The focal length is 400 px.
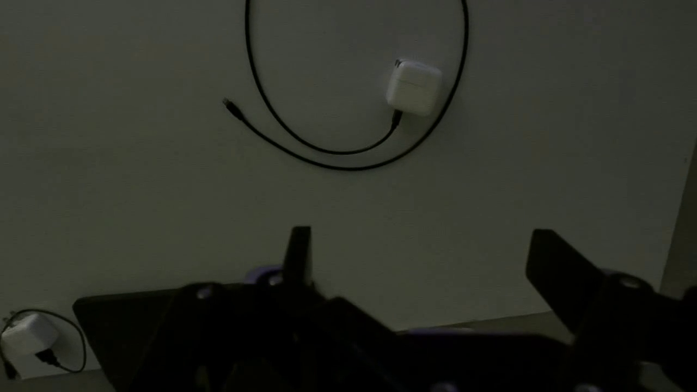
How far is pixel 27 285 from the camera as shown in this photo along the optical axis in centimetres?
50.2

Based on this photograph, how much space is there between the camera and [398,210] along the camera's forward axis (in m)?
0.469

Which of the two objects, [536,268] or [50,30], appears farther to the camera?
[50,30]

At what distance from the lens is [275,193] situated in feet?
1.491

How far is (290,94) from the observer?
40.5 centimetres

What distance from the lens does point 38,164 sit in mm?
431

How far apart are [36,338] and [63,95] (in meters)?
0.326

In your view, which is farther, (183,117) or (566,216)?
(566,216)

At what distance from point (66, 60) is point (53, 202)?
0.165 metres

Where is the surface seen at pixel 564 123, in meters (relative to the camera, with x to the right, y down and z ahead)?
(0.230, -0.080, 0.427)

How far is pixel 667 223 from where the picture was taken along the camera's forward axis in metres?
0.488

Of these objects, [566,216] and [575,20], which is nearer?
[575,20]

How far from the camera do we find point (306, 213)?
1.534ft

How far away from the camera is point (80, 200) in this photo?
0.452 metres

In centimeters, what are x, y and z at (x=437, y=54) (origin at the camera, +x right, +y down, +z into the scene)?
(8.6, -14.1, 39.2)

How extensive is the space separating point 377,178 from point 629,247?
13.18 inches

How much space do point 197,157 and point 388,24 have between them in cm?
24.2

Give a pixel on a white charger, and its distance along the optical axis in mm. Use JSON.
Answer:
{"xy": [415, 87], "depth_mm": 384}
